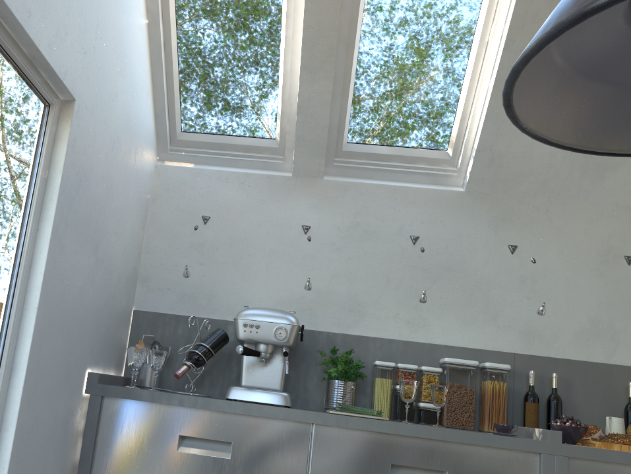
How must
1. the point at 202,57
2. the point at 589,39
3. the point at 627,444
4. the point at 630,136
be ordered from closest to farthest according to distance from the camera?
the point at 589,39
the point at 630,136
the point at 627,444
the point at 202,57

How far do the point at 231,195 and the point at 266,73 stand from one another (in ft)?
2.31

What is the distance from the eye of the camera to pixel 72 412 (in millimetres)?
2355

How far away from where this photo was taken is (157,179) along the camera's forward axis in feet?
11.1

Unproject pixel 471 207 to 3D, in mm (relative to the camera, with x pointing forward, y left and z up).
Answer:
(3389, -870, 157)

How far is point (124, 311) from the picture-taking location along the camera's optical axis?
9.82ft

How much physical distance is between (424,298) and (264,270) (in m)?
0.89

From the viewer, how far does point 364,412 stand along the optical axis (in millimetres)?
2666

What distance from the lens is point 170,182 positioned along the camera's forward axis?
337 cm

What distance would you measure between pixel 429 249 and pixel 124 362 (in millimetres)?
1816

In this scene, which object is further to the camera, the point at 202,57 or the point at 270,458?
the point at 202,57

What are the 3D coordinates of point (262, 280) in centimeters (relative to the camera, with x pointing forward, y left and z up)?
(323, 30, -24)

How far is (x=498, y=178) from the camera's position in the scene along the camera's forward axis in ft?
11.1

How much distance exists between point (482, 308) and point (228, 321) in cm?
138

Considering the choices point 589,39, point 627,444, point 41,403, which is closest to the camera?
point 589,39

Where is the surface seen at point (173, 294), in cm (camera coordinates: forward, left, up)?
(318, 81, -32)

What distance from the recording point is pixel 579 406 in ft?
10.2

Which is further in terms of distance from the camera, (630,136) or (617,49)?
(630,136)

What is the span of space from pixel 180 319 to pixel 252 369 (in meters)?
0.55

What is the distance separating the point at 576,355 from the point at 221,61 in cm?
247

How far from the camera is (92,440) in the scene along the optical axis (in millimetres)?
2418

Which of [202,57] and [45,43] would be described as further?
[202,57]

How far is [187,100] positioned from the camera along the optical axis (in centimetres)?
338
